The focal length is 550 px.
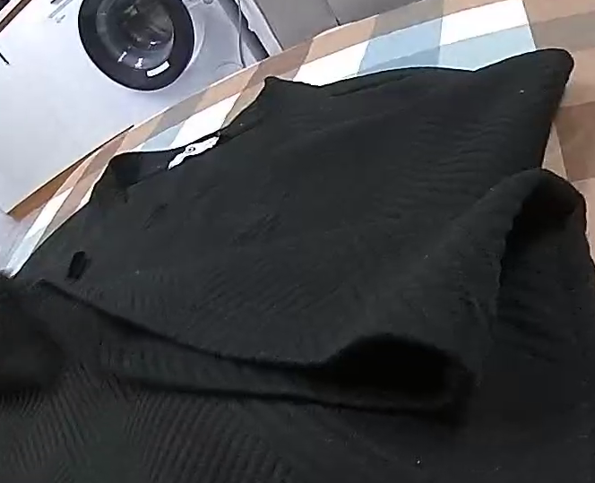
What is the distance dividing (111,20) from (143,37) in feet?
0.560

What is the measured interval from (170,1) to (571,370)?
2134mm

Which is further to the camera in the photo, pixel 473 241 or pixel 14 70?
pixel 14 70

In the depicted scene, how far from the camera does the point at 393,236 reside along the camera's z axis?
227 millimetres

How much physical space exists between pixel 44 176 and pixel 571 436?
3360 millimetres

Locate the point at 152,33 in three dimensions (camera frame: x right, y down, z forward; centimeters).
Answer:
(-63.9, -90.9, 218.1)

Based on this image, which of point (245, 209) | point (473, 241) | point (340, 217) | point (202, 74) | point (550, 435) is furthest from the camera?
point (202, 74)

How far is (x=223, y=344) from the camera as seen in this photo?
0.223 metres

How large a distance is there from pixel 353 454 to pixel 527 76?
0.224 m

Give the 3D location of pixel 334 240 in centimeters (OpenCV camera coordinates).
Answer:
(1.6, 0.0, 24.2)

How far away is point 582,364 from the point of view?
0.150 m

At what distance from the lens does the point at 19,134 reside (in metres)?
2.862

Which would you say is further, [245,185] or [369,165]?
[245,185]

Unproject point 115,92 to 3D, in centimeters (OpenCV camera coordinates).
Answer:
(-88.9, -75.0, 249.2)

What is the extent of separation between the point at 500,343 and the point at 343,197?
129 millimetres

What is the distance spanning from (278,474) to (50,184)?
3.289m

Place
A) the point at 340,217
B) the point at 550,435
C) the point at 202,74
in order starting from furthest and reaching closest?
1. the point at 202,74
2. the point at 340,217
3. the point at 550,435

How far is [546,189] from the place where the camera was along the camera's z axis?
19.3 centimetres

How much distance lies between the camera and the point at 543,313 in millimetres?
167

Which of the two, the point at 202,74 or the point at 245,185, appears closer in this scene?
the point at 245,185

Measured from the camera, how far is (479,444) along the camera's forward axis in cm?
14.9

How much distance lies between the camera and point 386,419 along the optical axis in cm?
16.8

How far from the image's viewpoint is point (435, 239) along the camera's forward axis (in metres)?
0.207
